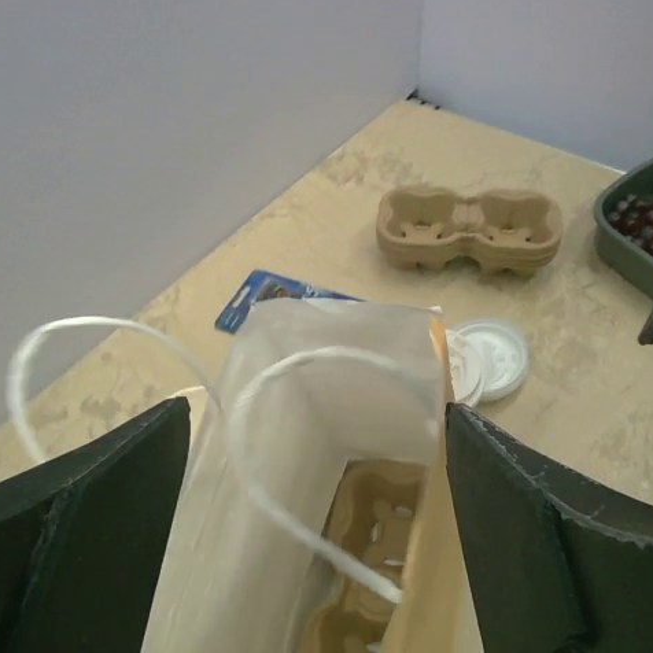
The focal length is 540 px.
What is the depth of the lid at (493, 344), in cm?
60.2
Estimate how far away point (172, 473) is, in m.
0.132
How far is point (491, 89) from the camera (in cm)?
88.7
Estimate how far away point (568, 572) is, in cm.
7.1
